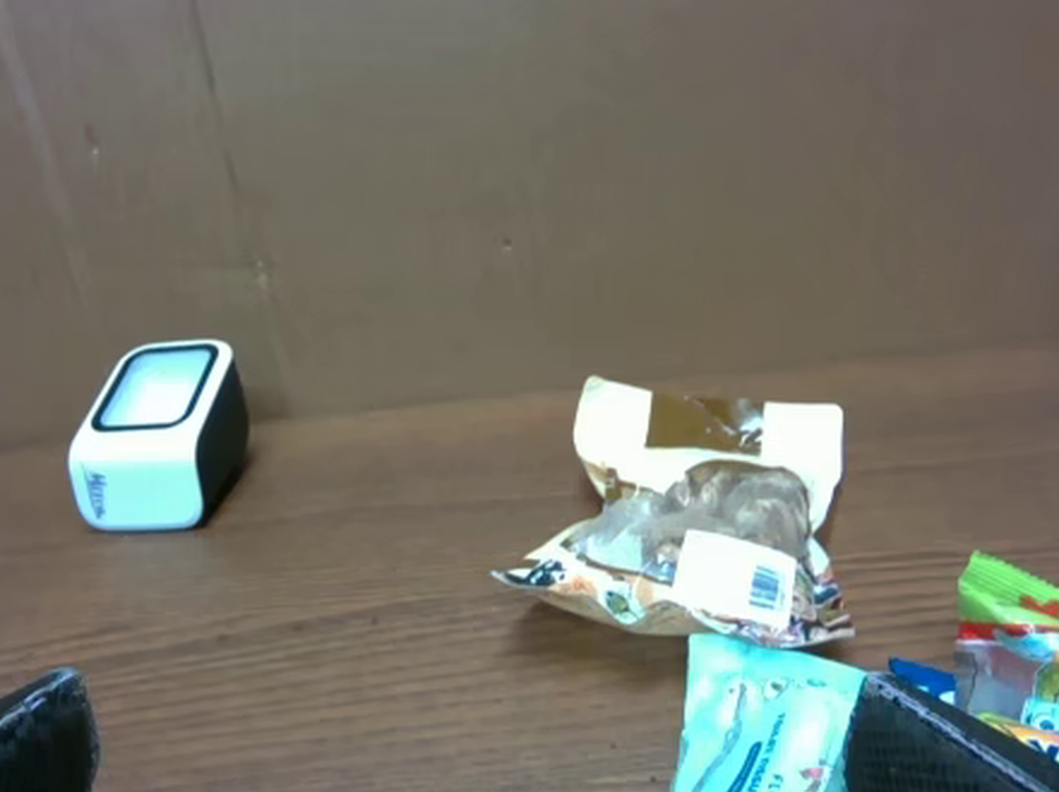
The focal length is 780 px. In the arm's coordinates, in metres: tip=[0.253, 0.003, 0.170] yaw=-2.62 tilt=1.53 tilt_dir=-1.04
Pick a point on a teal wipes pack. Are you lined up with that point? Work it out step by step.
Teal wipes pack: at (764, 757)
Spot straight below the gripper: below the picture
Offset right in the picture ≈ 0.080 m
Offset up in the picture ≈ 0.111 m
Picture right, in the arm's axes = (cos(yaw), sin(yaw)) = (cos(-2.62), sin(-2.62)) = (-0.867, -0.498)
Picture up, in the arm's axes = (-sin(yaw), cos(yaw)) = (0.498, -0.867)
Move = offset right × picture right + offset up × picture up = 0.080 × (-0.867, -0.498) + 0.111 × (0.498, -0.867) = (-0.014, -0.136) m
Goal = tip + move = (0.253, 0.003) + (-0.014, -0.136) = (0.239, -0.133) m
Distance to move = √((-0.014)² + (-0.136)²) = 0.137 m
Lined up (within 0.02 m)? 0.137 ≥ 0.02, so no
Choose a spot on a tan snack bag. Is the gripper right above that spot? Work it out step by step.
Tan snack bag: at (709, 514)
Spot straight below the gripper: below the picture
Offset right in the picture ≈ 0.101 m
Offset up in the picture ≈ 0.262 m
Picture right, in the arm's axes = (cos(yaw), sin(yaw)) = (cos(-2.62), sin(-2.62)) = (-0.867, -0.498)
Picture up, in the arm's axes = (-sin(yaw), cos(yaw)) = (0.498, -0.867)
Move = offset right × picture right + offset up × picture up = 0.101 × (-0.867, -0.498) + 0.262 × (0.498, -0.867) = (0.043, -0.277) m
Goal = tip + move = (0.253, 0.003) + (0.043, -0.277) = (0.296, -0.274) m
Distance to move = √(0.043² + (-0.277)²) = 0.280 m
Lined up (within 0.02 m)? 0.280 ≥ 0.02, so no
